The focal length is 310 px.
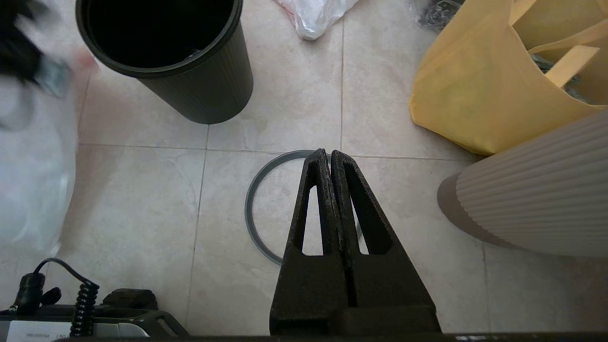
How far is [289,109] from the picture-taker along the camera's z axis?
0.709 m

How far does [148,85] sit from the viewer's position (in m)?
0.494

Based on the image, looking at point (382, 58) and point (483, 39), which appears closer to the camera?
point (483, 39)

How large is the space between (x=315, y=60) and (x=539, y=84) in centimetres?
46.5

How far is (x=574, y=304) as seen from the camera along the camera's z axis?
61.3 cm

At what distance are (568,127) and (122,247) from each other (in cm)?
78.7

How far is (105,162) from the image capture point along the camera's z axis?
692 mm

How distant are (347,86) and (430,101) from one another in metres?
0.191

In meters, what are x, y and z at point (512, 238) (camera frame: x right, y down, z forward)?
(0.344, 0.112, 0.502)

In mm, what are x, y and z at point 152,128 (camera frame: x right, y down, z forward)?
(-349, -97, 705)

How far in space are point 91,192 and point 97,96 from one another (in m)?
0.230

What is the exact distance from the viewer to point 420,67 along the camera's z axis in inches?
26.08

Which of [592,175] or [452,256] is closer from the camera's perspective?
[592,175]

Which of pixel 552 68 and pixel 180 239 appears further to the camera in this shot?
pixel 180 239

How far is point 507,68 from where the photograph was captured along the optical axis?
43.1 centimetres

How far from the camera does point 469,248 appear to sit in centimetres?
63.9

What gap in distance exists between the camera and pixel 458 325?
1.999 ft
